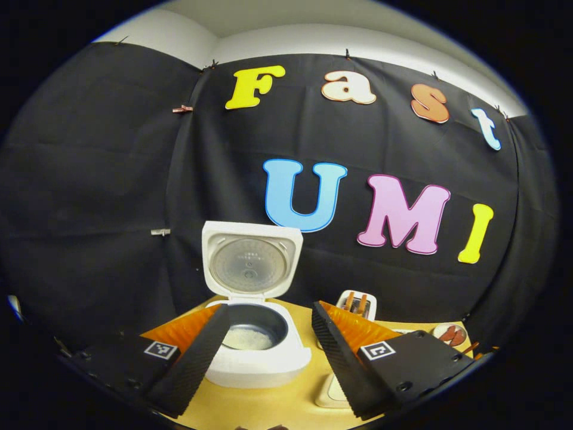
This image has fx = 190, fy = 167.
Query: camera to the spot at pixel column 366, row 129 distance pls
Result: 64.6 centimetres
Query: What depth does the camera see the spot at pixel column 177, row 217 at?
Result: 84.1 centimetres
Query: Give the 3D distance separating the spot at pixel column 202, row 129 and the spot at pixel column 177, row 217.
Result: 51.7 centimetres
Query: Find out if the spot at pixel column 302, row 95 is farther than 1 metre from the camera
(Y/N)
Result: N
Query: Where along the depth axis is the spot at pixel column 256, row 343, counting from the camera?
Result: 40.8 centimetres
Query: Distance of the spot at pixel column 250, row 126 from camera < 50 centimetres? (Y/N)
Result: N
